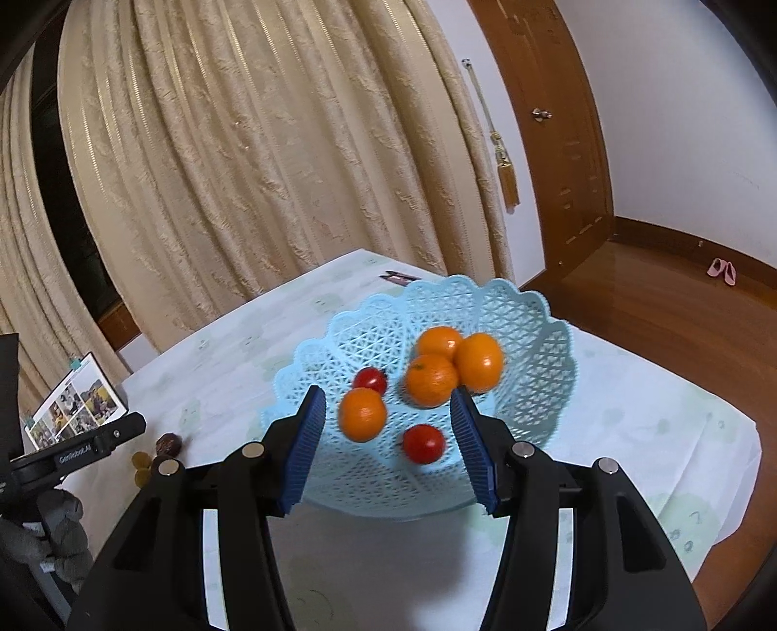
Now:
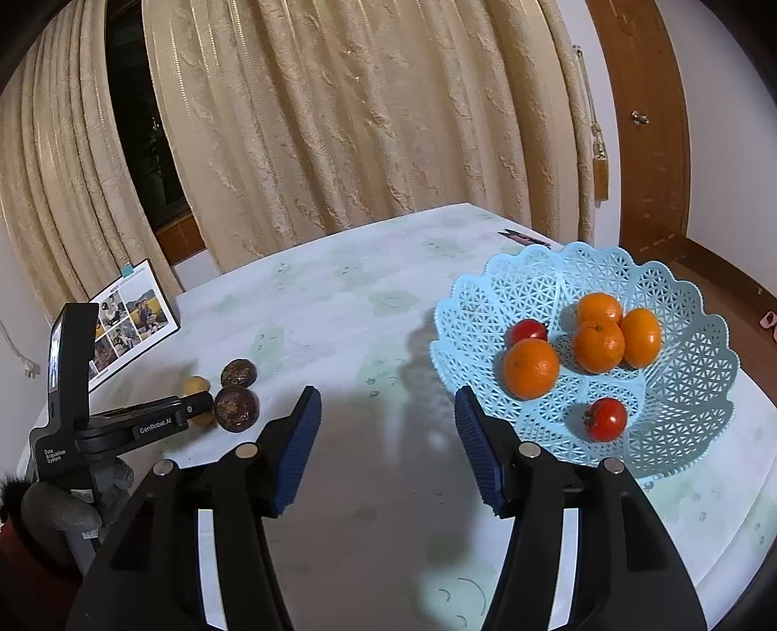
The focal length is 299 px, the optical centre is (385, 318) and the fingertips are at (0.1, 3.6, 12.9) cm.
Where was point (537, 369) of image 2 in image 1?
[360, 416]
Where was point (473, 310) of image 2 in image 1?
[318, 369]
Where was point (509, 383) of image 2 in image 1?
[345, 429]
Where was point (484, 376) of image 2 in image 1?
[327, 425]
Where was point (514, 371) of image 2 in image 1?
[343, 420]
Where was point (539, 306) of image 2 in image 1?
[387, 350]
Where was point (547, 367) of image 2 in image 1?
[371, 413]
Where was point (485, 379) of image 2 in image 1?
[328, 428]
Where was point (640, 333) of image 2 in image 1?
[474, 359]
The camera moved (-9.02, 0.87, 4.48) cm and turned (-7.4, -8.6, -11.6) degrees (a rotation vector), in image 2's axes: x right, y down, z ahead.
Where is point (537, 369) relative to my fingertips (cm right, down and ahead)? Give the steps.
Same point in image 1: (360, 416)
Lens distortion: too large to triangulate
Depth ≈ 16.0 cm
Right of the camera ≈ 9.1 cm
Down from the camera ≈ 3.1 cm
From the fingertips = (right, down, depth) - fingertips = (9.1, 3.1, 16.0) - (0.1, 3.6, 12.9) = (9.0, -0.5, 3.1) cm
Would closing now pinch that exact spot? no
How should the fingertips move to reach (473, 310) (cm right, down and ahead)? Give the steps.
Same point in image 1: (318, 369)
Lens distortion: small
Corrected for the turn = (318, 369) rotated by (7.4, 8.6, 11.6) degrees = (359, 320)
Disparity in x = 359 - 473 = -114 px
Pixels from centre = 359 - 385 = -26 px
Depth = (focal length · move right - pixels from centre · move ahead) / disparity = (299 · (-9.02) - (-26) · 4.48) / (-114) = (-2696.98 - (-116.48)) / (-114) = -2580.5 / (-114) = 22.6 cm
Right of the camera = (x - centre x) · depth / focal length = (473 - 385) · 22.6 / 299 = 6.7 cm
Down from the camera = (y - centre y) · depth / focal length = (310 - 318) · 22.6 / 299 = -0.6 cm
From the fingertips = (right, down, depth) - fingertips = (6.7, -0.6, 22.6) - (0.1, 3.6, 12.9) = (6.6, -4.2, 9.7) cm
Would closing now pinch that exact spot? no
